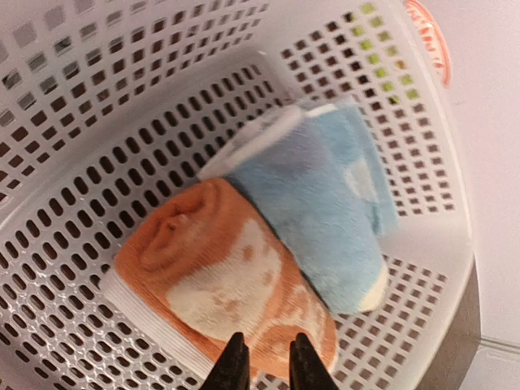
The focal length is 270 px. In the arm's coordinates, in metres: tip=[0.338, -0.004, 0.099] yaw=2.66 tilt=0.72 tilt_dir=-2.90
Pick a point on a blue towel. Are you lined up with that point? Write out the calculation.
Blue towel: at (286, 162)
Going straight down, the gripper lands at: (233, 318)
Gap right in the picture: about 0.027 m
Gap up in the picture: about 0.074 m
Picture right, in the arm's axes = (cos(yaw), sin(yaw)) = (cos(2.66), sin(2.66)) = (-0.886, 0.463)
Picture up, in the arm's axes = (-sin(yaw), cos(yaw)) = (-0.463, -0.886)
Move = gap right * picture right + gap up * picture up = 0.027 * (-0.886, 0.463) + 0.074 * (-0.463, -0.886) = (-0.058, -0.053) m
Target = tip + move = (0.338, -0.004) + (-0.058, -0.053) = (0.280, -0.057) m
Length of the move = sqrt((-0.058)^2 + (-0.053)^2) = 0.079 m
Lined up (within 0.02 m)? 0.079 >= 0.02, so no
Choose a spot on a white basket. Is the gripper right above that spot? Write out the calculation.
White basket: at (123, 93)
Going straight down, the gripper lands at: (233, 318)
Gap right in the picture: about -0.050 m
Gap up in the picture: about 0.109 m
Picture right, in the arm's axes = (cos(yaw), sin(yaw)) = (cos(2.66), sin(2.66)) = (-0.886, 0.463)
Picture up, in the arm's axes = (-sin(yaw), cos(yaw)) = (-0.463, -0.886)
Move = gap right * picture right + gap up * picture up = -0.050 * (-0.886, 0.463) + 0.109 * (-0.463, -0.886) = (-0.006, -0.120) m
Target = tip + move = (0.338, -0.004) + (-0.006, -0.120) = (0.332, -0.124) m
Length of the move = sqrt((-0.006)^2 + (-0.120)^2) = 0.120 m
Lined up (within 0.02 m)? 0.120 >= 0.02, so no
